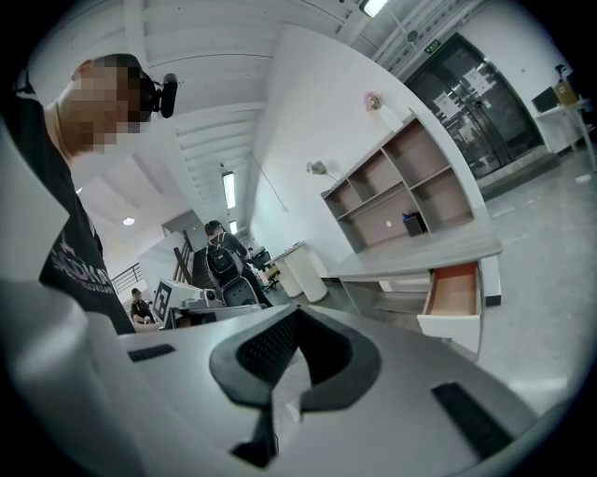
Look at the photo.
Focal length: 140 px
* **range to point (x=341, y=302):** 3.1ft.
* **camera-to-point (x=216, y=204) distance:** 7.0ft.
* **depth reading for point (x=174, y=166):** 3.1ft.
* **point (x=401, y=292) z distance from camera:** 2.1ft.
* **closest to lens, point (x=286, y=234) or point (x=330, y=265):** Point (x=330, y=265).
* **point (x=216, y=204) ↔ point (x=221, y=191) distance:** 1.1ft.
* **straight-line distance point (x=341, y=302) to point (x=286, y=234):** 3.4ft.
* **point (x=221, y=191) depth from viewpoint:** 6.3ft.
